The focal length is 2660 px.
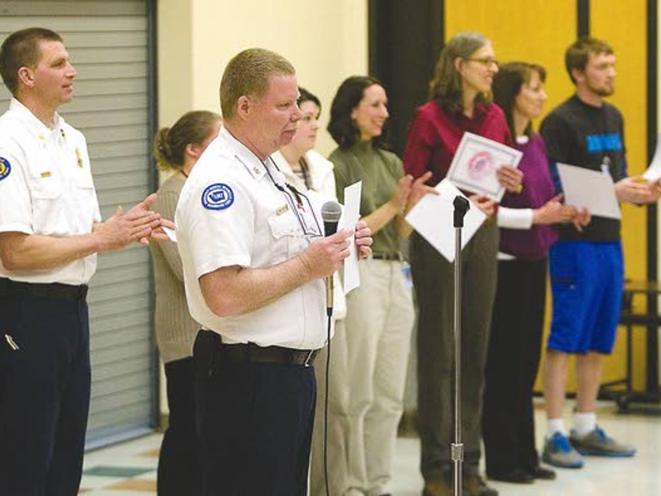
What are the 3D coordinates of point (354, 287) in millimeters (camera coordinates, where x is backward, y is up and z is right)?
(-7065, -104, 63)

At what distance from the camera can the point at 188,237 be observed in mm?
6223

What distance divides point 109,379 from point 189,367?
157 inches

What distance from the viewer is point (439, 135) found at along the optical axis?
10536mm

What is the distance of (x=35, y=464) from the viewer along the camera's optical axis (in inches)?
298

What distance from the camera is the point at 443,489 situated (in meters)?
10.7

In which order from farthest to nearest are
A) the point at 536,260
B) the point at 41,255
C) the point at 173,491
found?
1. the point at 536,260
2. the point at 173,491
3. the point at 41,255

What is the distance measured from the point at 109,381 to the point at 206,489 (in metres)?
6.31

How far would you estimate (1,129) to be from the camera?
7.58 metres

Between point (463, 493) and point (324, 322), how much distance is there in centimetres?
438

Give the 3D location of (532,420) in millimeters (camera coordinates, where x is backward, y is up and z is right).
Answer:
(-11579, -749, 879)

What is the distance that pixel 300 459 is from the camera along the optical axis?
6513mm

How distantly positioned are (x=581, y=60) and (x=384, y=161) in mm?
2257

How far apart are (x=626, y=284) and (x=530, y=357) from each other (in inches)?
127

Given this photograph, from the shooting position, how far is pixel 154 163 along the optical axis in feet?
43.0

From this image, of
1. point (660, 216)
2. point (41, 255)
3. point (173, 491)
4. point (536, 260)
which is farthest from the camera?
point (660, 216)

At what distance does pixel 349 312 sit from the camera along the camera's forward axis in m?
9.99

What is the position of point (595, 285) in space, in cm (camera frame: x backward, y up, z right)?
(-1227, -17, 122)

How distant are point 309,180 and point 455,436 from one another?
187cm

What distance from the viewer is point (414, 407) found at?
43.3ft

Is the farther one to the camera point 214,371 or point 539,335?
point 539,335

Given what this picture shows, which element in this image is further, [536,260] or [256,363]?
[536,260]

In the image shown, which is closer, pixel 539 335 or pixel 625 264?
pixel 539 335
